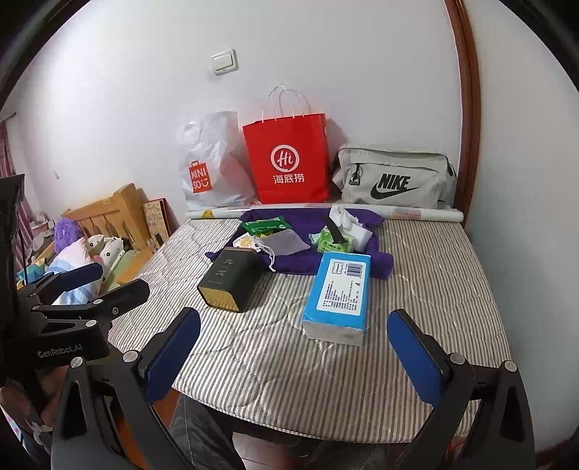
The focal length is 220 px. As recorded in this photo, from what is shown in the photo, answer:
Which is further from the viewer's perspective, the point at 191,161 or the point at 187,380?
the point at 191,161

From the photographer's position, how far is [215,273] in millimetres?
401

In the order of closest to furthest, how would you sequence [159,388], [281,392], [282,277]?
[159,388] → [281,392] → [282,277]

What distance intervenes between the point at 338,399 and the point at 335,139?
2.293ft

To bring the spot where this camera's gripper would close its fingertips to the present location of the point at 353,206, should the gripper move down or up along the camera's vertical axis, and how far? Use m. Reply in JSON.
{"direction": "up", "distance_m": 0.142}

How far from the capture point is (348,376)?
277 mm

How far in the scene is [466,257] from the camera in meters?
0.417

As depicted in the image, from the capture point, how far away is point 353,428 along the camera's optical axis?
21.2 centimetres

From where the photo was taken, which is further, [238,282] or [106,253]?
[106,253]

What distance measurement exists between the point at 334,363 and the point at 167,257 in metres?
0.535

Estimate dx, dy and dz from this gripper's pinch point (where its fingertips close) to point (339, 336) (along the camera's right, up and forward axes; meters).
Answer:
(0.067, -0.098, 0.176)

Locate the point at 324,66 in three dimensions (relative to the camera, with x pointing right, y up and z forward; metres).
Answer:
(0.092, 0.553, 0.517)

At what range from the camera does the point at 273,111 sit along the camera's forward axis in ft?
2.092

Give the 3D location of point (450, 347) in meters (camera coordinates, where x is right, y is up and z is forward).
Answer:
(0.255, -0.166, 0.270)

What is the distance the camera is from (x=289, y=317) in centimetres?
37.6

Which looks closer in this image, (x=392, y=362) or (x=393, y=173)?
(x=392, y=362)

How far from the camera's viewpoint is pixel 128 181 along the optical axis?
0.918m

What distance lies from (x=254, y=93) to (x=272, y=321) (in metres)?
0.688

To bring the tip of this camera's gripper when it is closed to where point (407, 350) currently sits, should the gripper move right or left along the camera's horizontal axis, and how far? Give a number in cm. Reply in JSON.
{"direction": "right", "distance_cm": 5.3}

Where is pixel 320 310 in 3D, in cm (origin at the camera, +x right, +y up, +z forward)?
(3.8, -9.3, 31.0)

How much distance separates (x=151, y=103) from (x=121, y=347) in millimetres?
916

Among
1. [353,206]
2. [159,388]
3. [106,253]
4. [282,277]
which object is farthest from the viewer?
[106,253]

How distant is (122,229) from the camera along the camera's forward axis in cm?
104.1

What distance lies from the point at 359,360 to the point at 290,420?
5.37 inches

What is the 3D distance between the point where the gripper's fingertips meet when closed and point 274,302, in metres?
0.293

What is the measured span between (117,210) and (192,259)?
2.740ft

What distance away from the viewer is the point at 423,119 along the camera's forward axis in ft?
1.783
